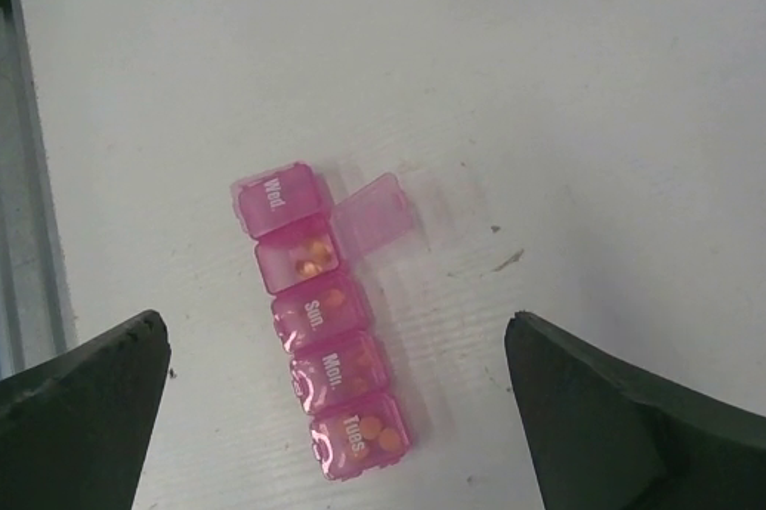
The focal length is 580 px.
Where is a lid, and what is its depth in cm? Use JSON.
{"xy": [373, 216], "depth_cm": 26.1}
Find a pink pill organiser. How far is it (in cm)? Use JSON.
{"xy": [309, 238], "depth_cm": 26.6}
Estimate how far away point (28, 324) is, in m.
0.332
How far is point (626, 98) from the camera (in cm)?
26.0
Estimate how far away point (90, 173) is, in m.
0.336
